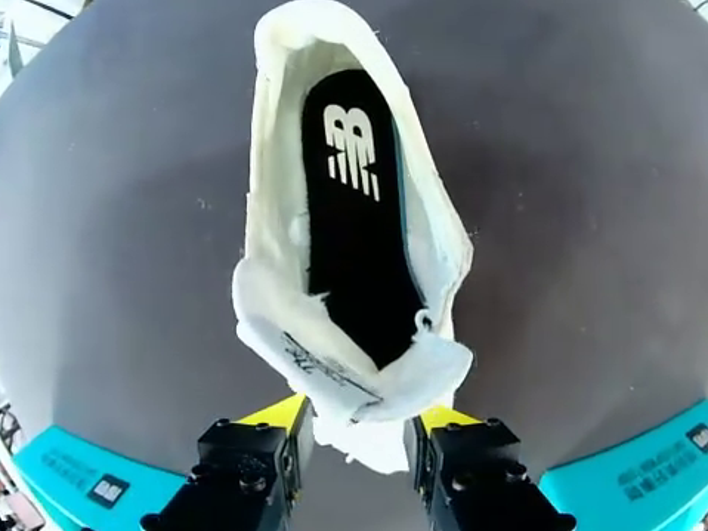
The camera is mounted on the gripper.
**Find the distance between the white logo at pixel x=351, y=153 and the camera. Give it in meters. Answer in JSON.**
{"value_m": 0.170}

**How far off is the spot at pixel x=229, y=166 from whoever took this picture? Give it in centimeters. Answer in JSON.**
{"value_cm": 21.6}

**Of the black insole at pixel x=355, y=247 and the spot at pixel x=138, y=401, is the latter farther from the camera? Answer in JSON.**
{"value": true}

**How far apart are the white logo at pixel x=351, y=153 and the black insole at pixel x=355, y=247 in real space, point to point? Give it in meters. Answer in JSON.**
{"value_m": 0.055}

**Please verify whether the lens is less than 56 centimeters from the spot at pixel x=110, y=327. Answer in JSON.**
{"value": true}

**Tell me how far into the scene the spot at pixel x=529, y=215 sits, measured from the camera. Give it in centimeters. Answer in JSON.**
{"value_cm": 20.5}

